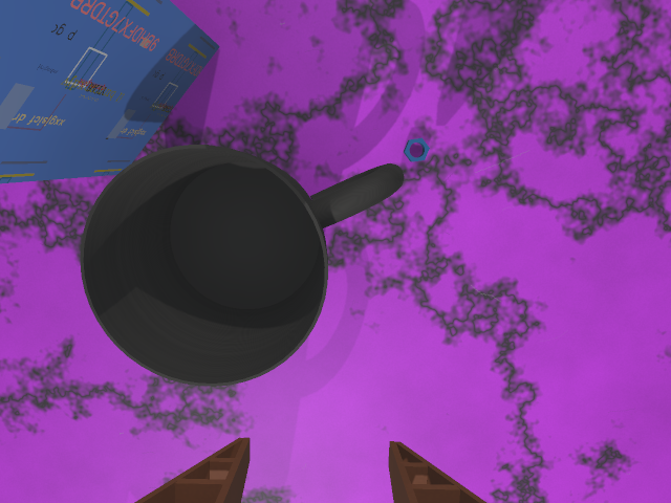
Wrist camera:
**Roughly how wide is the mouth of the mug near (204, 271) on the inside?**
About 76 millimetres

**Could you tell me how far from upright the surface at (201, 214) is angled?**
About 90°

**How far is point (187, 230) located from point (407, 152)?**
About 103 millimetres

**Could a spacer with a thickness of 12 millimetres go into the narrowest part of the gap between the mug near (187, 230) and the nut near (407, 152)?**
Yep

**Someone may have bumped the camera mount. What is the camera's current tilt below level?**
About 79°

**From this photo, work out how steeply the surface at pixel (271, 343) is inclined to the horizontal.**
About 86°

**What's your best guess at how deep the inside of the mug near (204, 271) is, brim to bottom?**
About 65 millimetres

